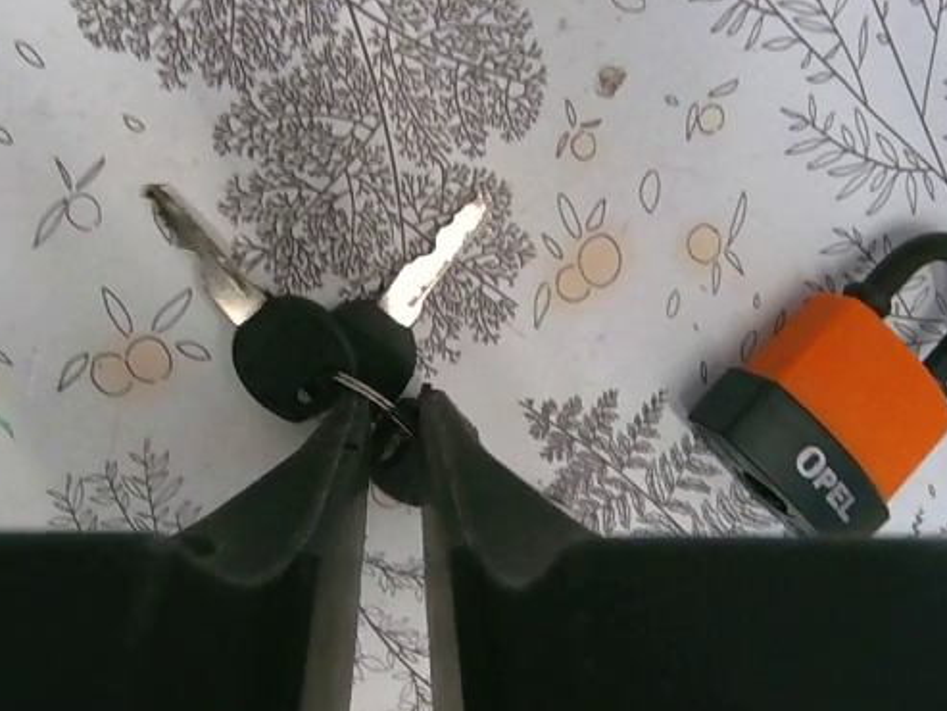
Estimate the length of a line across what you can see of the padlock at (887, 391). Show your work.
Real size ~ 4.1 cm
Opposite edges: (803, 306), (938, 442)
Apparent size = sqrt((938 - 803)**2 + (442 - 306)**2) = 192 px
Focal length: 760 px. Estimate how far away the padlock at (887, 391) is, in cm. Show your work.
Depth = focal length * real size / apparent size = 760 * 4.1 / 192 = 16.2 cm
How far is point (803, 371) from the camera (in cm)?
15.4
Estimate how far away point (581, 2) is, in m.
0.149
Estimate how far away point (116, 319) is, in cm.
14.9
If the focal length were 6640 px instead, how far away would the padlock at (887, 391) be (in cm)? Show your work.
Depth = focal length * real size / apparent size = 6640 * 4.1 / 192 = 141.8 cm
